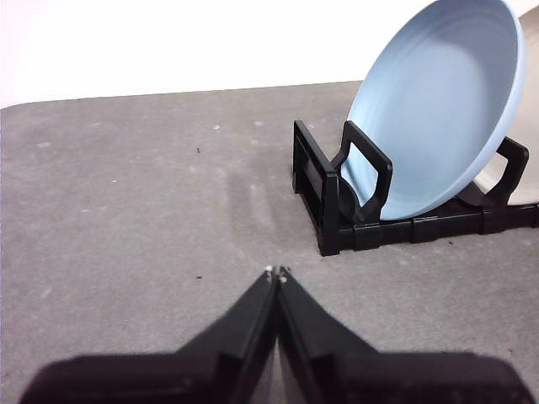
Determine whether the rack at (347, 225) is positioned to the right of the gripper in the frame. Yes
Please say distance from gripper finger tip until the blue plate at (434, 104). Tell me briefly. approx 10.9 in
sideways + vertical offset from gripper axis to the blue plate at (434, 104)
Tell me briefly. Go 5.6 in right and 1.3 in up.
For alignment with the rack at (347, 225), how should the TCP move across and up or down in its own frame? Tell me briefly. Move the gripper 2.4 in right and 2.4 in down.
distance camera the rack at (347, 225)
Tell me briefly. 12.8 in.
